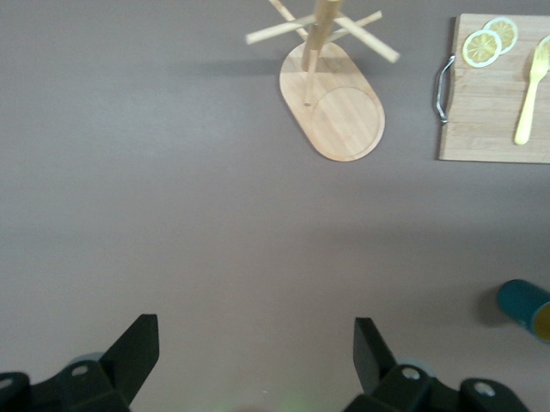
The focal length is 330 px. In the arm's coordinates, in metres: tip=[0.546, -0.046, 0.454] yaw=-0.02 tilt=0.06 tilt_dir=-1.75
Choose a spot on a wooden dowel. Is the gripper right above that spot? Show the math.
Wooden dowel: at (276, 30)
Going straight down, the gripper lands at: (274, 206)
Error right in the picture ≈ 0.012 m
Error up in the picture ≈ 0.215 m
Picture right, in the arm's axes = (cos(yaw), sin(yaw)) = (cos(-0.02), sin(-0.02)) = (1.000, -0.020)
Picture up, in the arm's axes = (-sin(yaw), cos(yaw)) = (0.020, 1.000)
Move = error right × picture right + error up × picture up = 0.012 × (1.000, -0.020) + 0.215 × (0.020, 1.000) = (0.016, 0.215) m
New position = tip + move = (0.546, -0.046) + (0.016, 0.215) = (0.562, 0.169) m
Distance to move = √(0.016² + 0.215²) = 0.216 m
Lined up (within 0.02 m)? 0.216 ≥ 0.02, so no
